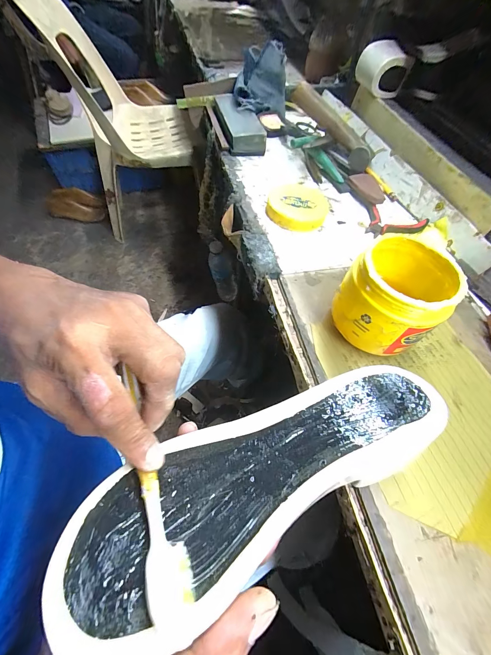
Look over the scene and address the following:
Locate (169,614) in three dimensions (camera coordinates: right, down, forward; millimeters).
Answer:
(-36, 134, 132)

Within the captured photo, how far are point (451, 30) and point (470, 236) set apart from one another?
1.271 feet

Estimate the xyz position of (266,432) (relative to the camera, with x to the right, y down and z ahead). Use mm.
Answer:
(15, 76, 204)

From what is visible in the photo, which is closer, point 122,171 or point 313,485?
point 313,485

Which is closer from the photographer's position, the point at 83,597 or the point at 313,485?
the point at 83,597

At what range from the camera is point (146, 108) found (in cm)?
119.6

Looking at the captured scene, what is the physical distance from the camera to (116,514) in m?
0.16

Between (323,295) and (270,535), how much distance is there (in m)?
0.25

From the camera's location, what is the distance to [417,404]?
0.663ft

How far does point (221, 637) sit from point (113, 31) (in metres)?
2.69

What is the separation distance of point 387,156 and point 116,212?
1180 millimetres

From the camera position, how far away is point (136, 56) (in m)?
1.74

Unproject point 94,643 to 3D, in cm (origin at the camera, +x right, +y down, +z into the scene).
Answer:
(-6.6, 13.7, 12.3)

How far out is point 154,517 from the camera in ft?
0.52

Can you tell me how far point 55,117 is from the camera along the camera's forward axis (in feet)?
4.67

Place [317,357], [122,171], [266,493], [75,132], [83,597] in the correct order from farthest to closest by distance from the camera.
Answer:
[122,171]
[75,132]
[317,357]
[266,493]
[83,597]

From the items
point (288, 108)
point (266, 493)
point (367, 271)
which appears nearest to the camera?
point (266, 493)

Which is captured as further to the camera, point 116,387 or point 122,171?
point 122,171

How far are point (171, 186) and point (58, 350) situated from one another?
4.974 ft

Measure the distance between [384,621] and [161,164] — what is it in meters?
1.28

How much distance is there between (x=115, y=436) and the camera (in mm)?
154

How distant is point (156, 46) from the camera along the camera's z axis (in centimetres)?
151.9

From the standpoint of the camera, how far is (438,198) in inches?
16.53
